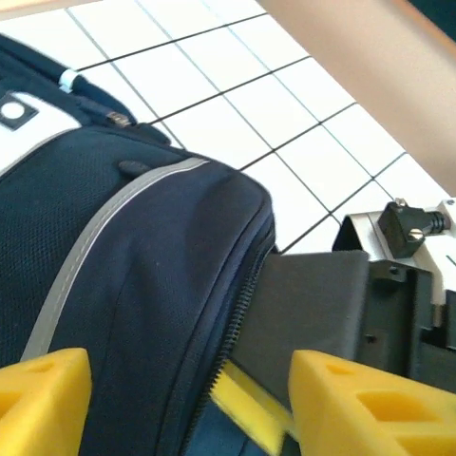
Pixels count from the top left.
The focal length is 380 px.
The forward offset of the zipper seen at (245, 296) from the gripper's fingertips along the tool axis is 35 millimetres.
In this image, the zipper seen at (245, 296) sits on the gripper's right.
